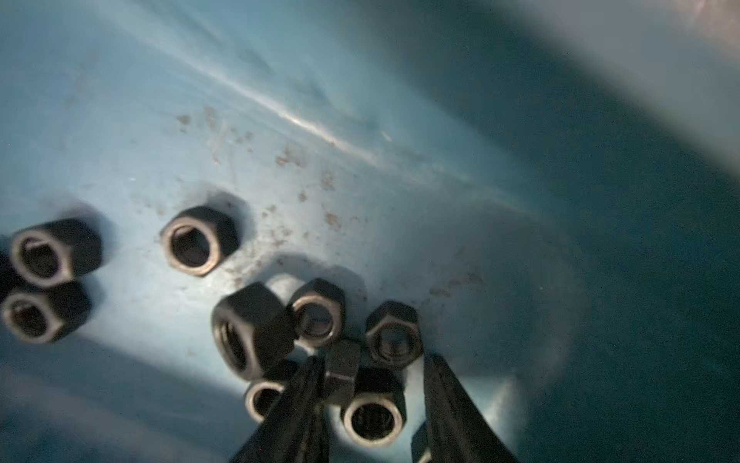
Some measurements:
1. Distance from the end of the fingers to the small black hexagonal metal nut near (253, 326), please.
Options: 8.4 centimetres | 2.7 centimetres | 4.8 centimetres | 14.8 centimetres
4.8 centimetres
